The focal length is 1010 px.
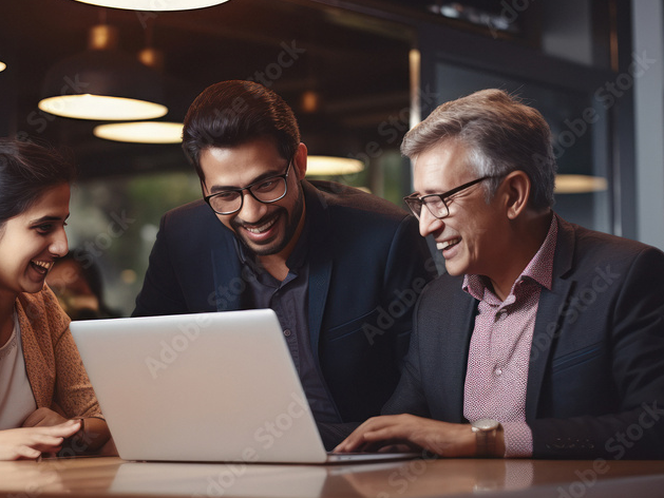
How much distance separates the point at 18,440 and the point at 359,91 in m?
6.31

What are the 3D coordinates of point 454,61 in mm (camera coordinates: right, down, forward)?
(554, -849, 4595)

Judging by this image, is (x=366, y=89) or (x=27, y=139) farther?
(x=366, y=89)

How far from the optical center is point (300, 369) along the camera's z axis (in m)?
2.60

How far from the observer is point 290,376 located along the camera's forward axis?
158 centimetres

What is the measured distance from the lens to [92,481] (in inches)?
58.2

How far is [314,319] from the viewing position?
102 inches

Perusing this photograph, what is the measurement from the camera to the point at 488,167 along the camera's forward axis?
7.07 ft

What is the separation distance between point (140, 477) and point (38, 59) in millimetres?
3270

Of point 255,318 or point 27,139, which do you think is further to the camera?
point 27,139

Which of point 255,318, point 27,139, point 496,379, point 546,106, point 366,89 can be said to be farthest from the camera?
point 366,89

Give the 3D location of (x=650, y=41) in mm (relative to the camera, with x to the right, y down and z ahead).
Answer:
(1711, -1114, 5477)

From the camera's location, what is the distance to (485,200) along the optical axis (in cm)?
216

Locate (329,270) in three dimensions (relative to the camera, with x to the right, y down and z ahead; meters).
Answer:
(-0.01, 0.06, 2.62)

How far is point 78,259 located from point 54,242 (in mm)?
2718

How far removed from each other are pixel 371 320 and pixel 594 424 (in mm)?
895

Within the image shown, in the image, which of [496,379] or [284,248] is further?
[284,248]

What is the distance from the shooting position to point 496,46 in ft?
15.5

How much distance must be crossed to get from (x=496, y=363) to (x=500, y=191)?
0.37 m

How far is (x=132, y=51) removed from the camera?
203 inches

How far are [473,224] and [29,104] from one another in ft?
9.30

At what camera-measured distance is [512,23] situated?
514 centimetres

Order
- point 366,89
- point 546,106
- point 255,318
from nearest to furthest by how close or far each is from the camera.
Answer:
point 255,318 < point 546,106 < point 366,89
